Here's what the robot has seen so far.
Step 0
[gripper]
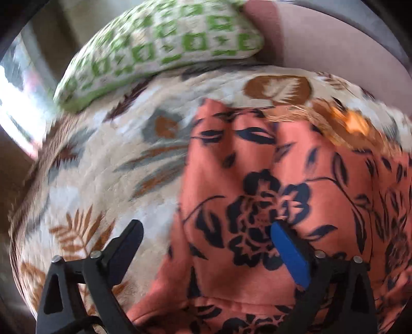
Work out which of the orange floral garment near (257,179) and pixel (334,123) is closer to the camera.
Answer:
The orange floral garment near (257,179), it seems.
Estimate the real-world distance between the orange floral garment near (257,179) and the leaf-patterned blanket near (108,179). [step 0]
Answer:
It's about 158 millimeters.
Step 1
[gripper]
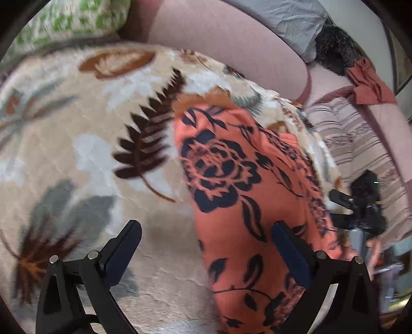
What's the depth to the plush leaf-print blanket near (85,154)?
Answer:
It's about 118 millimeters away.
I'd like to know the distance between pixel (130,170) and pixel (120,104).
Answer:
Around 88 millimeters, point to point.
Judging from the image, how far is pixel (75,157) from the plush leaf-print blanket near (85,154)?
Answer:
About 11 millimeters apart.
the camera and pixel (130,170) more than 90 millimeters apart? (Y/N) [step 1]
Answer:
Y.
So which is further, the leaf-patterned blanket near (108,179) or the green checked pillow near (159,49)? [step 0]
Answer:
The green checked pillow sits farther back.
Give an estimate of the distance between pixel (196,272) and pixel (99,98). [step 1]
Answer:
approx 222 millimeters
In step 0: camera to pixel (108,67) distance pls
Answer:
Approximately 205 millimeters.
